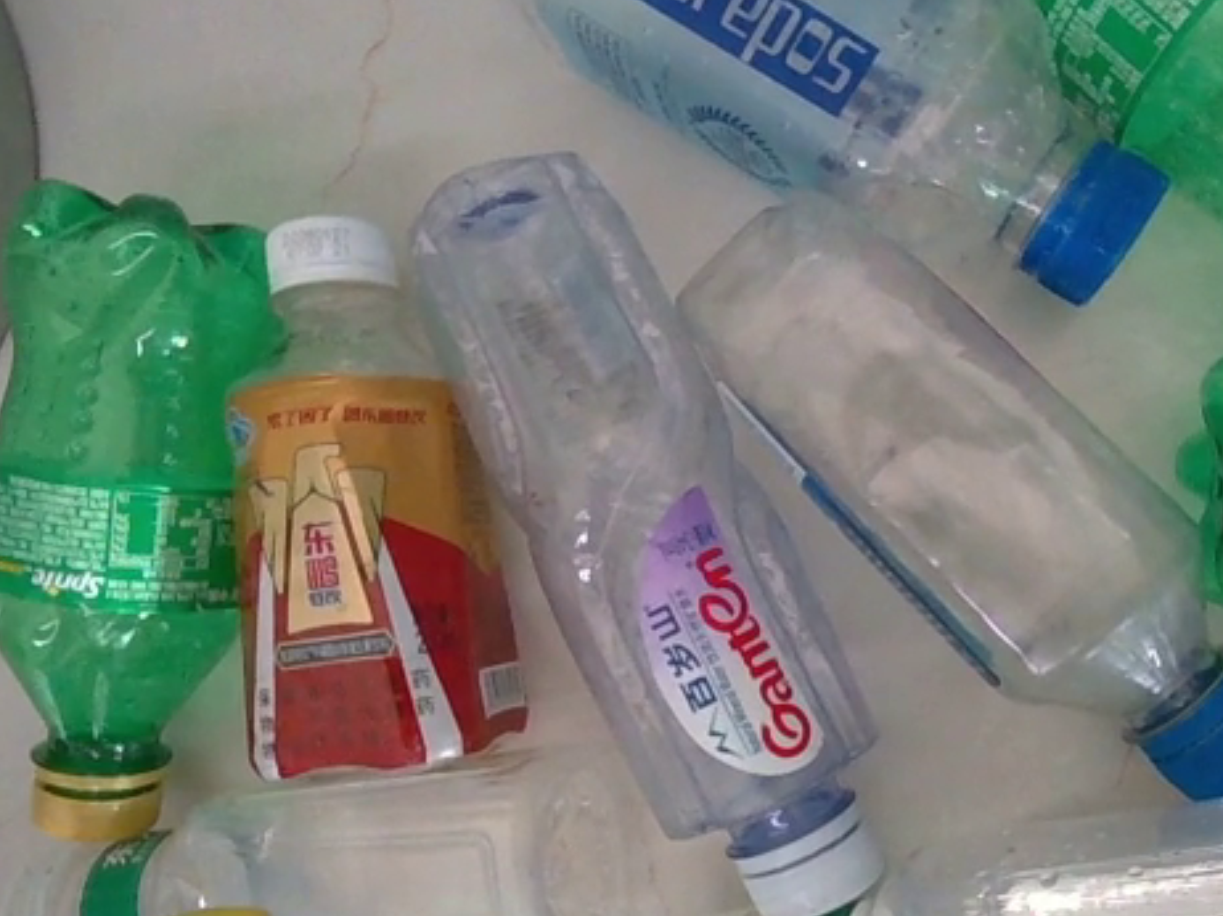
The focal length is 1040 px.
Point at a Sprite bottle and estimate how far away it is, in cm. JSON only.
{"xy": [112, 512], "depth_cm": 24.2}
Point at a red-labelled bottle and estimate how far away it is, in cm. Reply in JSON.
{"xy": [379, 581], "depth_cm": 23.1}
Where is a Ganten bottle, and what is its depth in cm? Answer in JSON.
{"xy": [668, 620], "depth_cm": 22.1}
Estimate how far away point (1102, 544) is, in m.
0.21
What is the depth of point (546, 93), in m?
0.28
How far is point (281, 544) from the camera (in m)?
0.23
